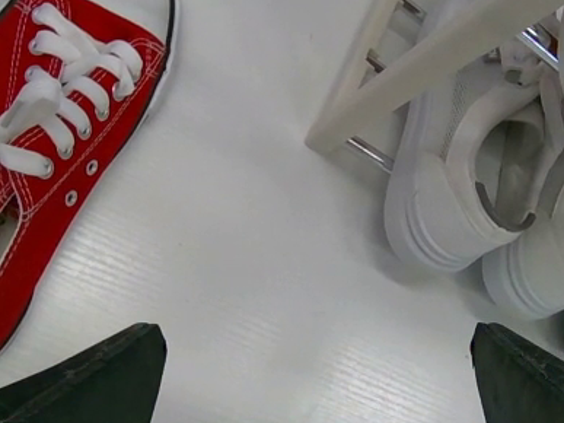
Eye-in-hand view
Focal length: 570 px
Query: is the sneaker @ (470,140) sitting to the right of the fingers? Return a boolean.
Result: true
Query: Determine whether a 0.3 m forward translation of the gripper moves the fingertips beyond the point level with the sneaker. Return a boolean.
Result: true
